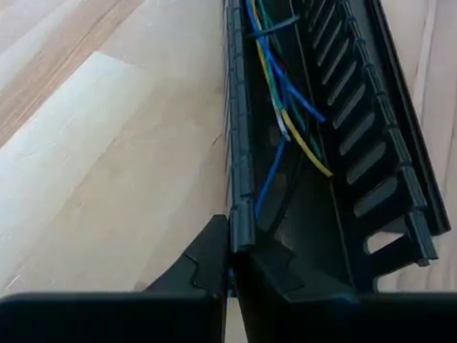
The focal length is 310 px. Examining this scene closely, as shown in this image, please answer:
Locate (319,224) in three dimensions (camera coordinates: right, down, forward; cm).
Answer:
(4.4, 2.6, 15.4)

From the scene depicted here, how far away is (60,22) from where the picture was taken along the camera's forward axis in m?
0.202

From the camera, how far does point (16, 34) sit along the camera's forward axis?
19.3 cm

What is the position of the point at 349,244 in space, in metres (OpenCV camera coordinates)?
(0.056, 0.034, 0.149)

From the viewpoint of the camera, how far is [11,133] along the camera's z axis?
0.158 m

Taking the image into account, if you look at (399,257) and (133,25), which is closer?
(399,257)

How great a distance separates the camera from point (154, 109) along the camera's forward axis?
17.7cm

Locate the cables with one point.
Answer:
(280, 105)

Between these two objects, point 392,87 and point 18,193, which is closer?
point 18,193

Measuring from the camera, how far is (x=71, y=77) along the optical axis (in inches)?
7.13

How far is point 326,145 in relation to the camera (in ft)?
0.568

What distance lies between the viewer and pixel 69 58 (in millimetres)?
188

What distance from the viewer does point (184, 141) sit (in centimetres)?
16.9

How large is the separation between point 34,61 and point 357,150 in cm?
19.5

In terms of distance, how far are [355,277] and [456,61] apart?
179mm

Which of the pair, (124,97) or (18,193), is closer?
(18,193)

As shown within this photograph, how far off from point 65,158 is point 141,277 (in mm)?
75

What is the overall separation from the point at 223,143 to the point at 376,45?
12.5 cm
